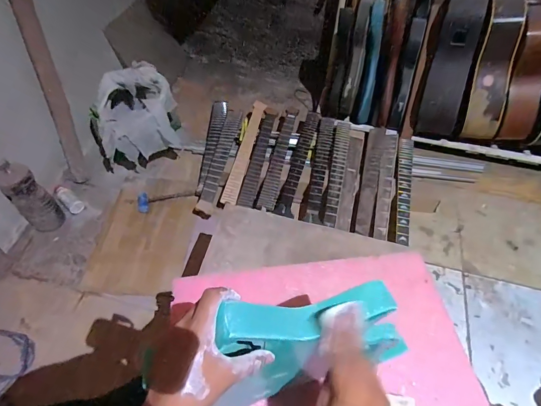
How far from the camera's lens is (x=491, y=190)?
57.24 inches

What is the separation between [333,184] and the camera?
50.47 inches

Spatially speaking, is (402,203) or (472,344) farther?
(402,203)

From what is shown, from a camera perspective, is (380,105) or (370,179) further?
(380,105)

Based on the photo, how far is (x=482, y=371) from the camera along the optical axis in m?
1.018

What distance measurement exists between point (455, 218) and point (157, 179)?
3.825ft

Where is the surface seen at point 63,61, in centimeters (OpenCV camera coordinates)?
(-73.7, -50.3, 123.7)

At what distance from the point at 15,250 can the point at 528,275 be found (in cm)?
170.3

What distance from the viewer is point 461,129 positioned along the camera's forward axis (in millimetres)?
1304

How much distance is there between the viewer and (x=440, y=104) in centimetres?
131.2

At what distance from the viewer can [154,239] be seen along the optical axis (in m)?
1.245

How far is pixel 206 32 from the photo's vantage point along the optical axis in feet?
5.537

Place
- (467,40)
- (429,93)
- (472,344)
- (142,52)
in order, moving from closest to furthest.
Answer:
(472,344)
(467,40)
(429,93)
(142,52)

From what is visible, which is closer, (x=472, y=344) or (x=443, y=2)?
(x=472, y=344)

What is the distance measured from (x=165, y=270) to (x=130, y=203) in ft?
1.022

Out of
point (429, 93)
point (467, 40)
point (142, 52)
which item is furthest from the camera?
point (142, 52)

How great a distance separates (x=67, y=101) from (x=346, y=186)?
1.063 m

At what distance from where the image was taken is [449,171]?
1.533 meters

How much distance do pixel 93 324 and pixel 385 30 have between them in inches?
56.39

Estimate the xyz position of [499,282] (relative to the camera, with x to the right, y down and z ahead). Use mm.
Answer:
(760, 264, 1155)

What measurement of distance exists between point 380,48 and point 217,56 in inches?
31.93

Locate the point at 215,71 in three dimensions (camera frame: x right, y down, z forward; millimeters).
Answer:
(-278, -660, 1744)

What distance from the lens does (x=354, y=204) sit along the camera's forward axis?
123.8cm
